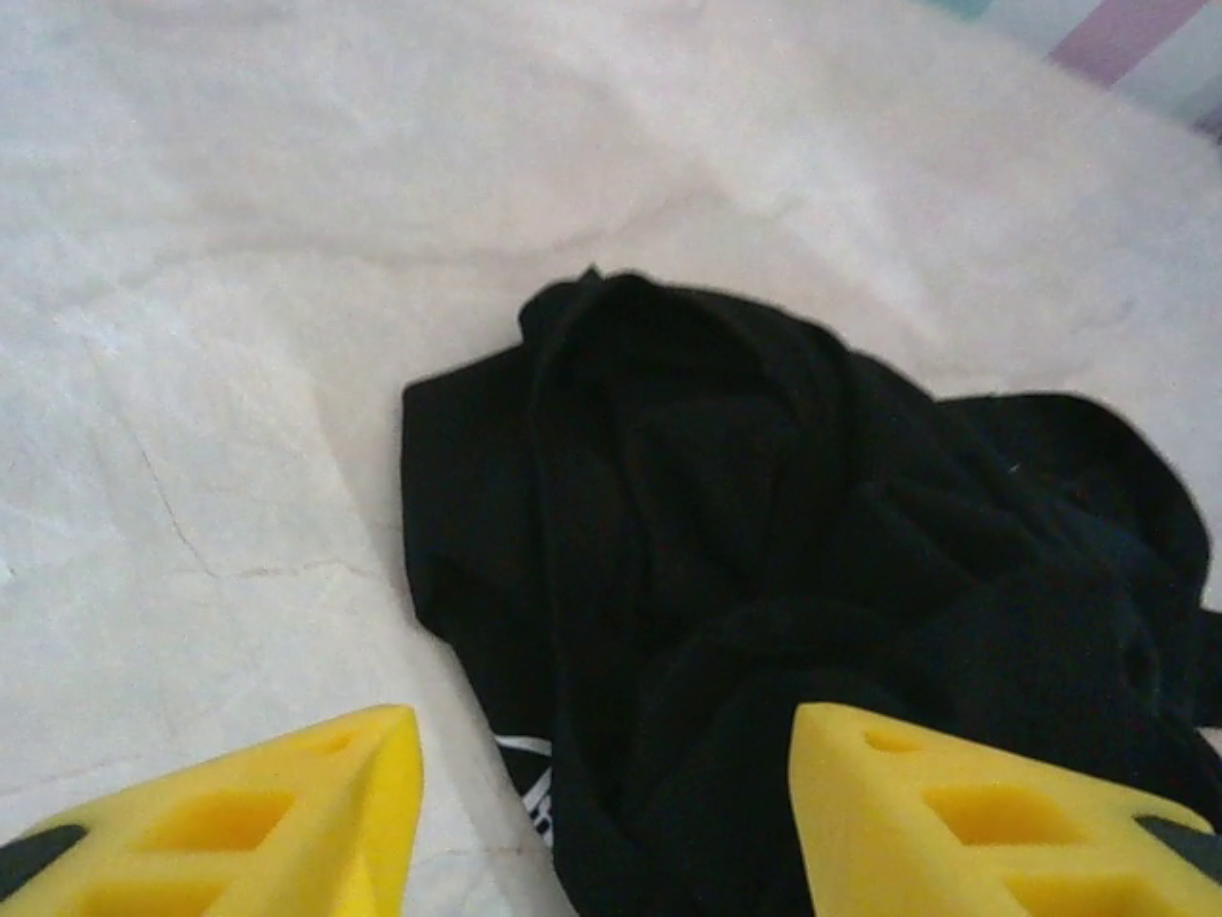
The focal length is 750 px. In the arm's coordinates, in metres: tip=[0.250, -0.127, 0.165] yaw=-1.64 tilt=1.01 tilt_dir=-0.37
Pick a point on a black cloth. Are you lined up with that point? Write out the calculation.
Black cloth: pixel (690, 520)
Spot straight below the gripper: (383, 807)
Error right in the image ~ 0.077 m
Error up in the image ~ 0.083 m
Image right, in the arm's axes = (cos(yaw), sin(yaw)) = (cos(-1.64), sin(-1.64)) = (-0.069, -0.998)
Image up, in the arm's axes = (-sin(yaw), cos(yaw)) = (0.998, -0.069)
Move = error right * image right + error up * image up = 0.077 * (-0.069, -0.998) + 0.083 * (0.998, -0.069) = (0.078, -0.083) m
Goal = tip + move = (0.250, -0.127) + (0.078, -0.083) = (0.328, -0.210) m
Length of the move = sqrt(0.078**2 + (-0.083)**2) = 0.114 m
Lined up (within 0.02 m)? 0.114 >= 0.02, so no
